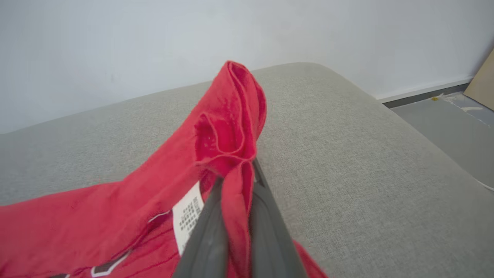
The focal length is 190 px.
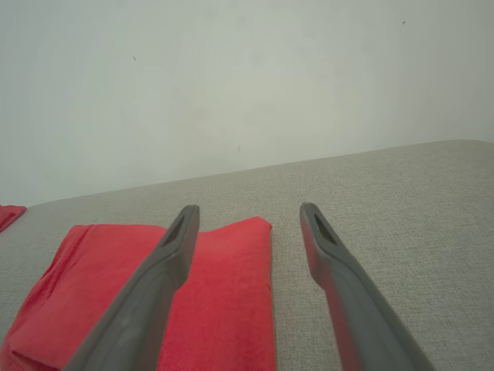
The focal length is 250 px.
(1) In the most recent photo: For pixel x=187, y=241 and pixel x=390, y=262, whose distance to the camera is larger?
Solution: Comparing pixel x=390, y=262 and pixel x=187, y=241, the more distant object is pixel x=390, y=262.
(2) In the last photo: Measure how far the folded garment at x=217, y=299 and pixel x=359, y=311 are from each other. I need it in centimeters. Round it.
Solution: The vector from the folded garment at x=217, y=299 to pixel x=359, y=311 has a length of 15 centimetres.
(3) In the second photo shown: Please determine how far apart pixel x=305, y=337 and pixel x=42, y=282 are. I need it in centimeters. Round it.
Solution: The vector from pixel x=305, y=337 to pixel x=42, y=282 has a length of 23 centimetres.
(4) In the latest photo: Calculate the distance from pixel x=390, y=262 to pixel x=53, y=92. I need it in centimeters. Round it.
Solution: distance from pixel x=390, y=262 to pixel x=53, y=92 is roughly 81 centimetres
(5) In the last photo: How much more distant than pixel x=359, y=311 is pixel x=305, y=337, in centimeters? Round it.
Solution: Relative to the camera, pixel x=305, y=337 is deeper than pixel x=359, y=311 by 11 centimetres.
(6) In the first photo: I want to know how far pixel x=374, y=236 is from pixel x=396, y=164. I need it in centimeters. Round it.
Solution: The estimated distance from pixel x=396, y=164 to pixel x=374, y=236 is 9 centimetres.
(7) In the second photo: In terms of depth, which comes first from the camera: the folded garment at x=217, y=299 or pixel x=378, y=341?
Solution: From the camera's viewpoint, the closer of the folded garment at x=217, y=299 and pixel x=378, y=341 is pixel x=378, y=341.
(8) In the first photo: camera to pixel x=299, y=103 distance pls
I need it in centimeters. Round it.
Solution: The distance between the lens and pixel x=299, y=103 is 29 centimetres.
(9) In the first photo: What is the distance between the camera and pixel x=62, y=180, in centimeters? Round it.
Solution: Pixel x=62, y=180 has a depth from the camera of 24 centimetres.
